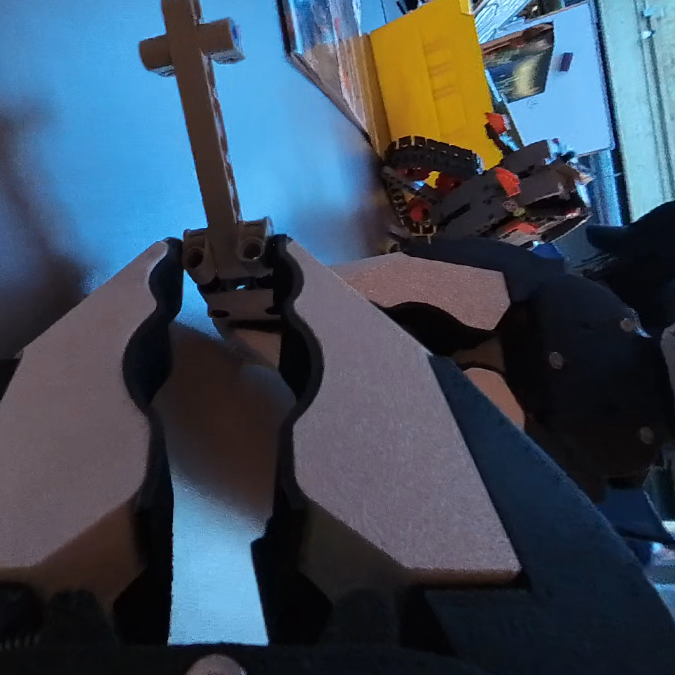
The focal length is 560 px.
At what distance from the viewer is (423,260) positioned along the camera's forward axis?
0.205 m

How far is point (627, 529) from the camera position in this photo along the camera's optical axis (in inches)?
53.49

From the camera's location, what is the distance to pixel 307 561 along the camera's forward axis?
0.076 meters

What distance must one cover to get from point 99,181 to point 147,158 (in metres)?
0.027

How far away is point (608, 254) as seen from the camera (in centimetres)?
114.1

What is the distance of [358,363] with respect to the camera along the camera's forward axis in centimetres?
9.6

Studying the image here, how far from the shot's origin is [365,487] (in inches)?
3.00

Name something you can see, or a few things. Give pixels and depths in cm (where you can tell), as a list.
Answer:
- long grey holed beam (205, 127): 13.2 cm
- flat box (314, 11)

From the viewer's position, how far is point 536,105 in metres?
3.743

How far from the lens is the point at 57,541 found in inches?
2.49

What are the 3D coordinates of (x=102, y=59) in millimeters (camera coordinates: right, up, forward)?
(-67, 80, 145)

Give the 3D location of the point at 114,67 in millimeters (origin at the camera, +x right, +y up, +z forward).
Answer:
(-65, 80, 150)
